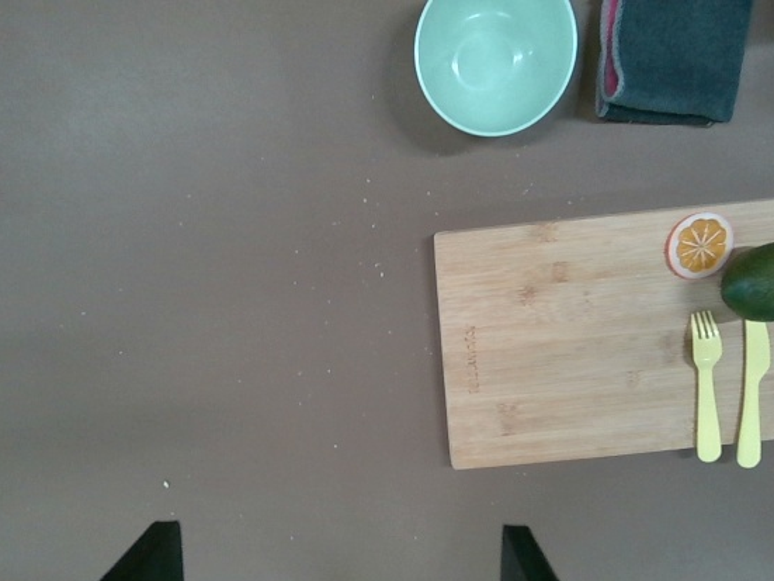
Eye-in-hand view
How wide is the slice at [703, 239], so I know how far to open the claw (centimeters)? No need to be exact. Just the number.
6
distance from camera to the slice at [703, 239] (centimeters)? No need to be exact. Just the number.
47
